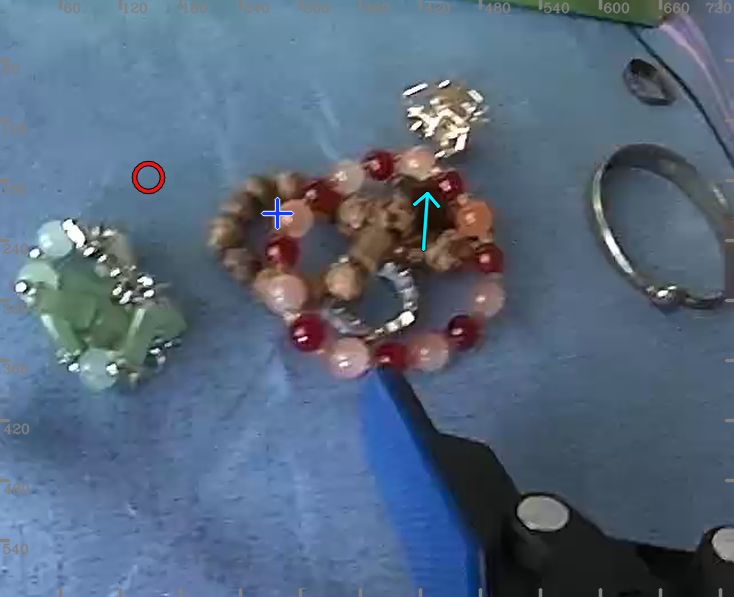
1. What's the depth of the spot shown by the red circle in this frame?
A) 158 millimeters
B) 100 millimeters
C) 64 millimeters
A
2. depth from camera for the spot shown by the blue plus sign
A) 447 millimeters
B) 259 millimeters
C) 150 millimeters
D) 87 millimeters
C
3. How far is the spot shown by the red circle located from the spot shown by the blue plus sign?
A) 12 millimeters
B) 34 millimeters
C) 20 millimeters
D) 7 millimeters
B
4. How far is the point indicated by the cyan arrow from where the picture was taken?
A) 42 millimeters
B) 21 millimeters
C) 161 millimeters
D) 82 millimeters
C
